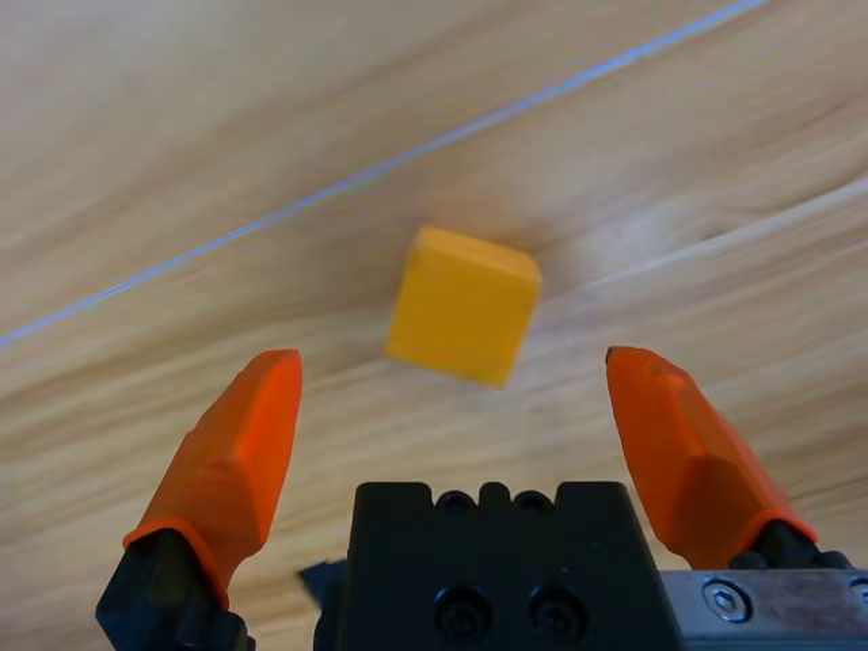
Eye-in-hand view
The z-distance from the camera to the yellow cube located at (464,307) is 16 centimeters.
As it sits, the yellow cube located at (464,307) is 4 centimeters tall.
